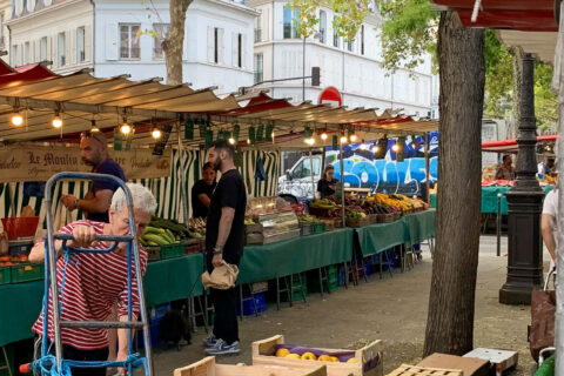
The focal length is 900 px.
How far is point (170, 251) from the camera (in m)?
9.73
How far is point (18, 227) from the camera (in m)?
9.31
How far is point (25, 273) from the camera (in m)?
7.82
